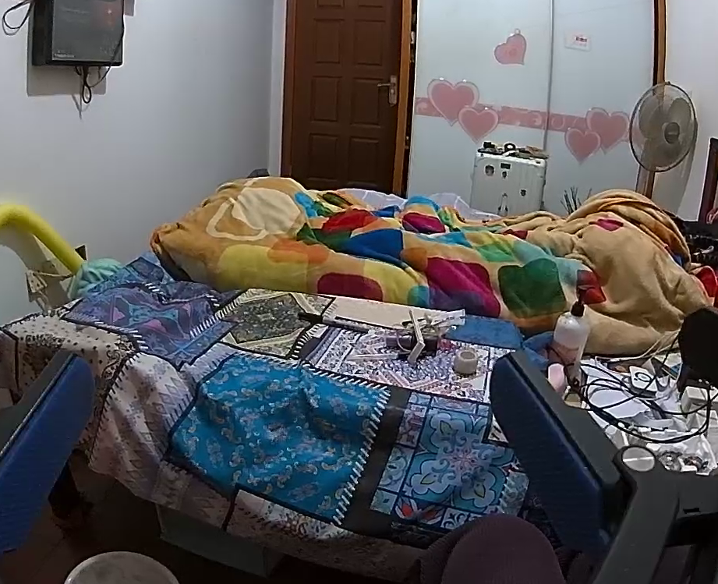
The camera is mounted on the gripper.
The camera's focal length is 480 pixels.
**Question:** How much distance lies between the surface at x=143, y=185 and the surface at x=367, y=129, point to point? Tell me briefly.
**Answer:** approx 1.72 m

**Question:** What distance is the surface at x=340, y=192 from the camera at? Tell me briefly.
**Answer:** Somewhere near 1.70 m.

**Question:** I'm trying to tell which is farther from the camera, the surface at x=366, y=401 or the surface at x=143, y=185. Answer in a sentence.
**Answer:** The surface at x=143, y=185 lies farther out.

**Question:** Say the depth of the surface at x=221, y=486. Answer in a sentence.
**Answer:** The camera is 0.59 m from the surface at x=221, y=486.

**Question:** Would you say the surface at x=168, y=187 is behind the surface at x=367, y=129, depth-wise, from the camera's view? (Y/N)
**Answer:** N

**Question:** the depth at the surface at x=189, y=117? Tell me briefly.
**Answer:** Maybe 2.17 m.

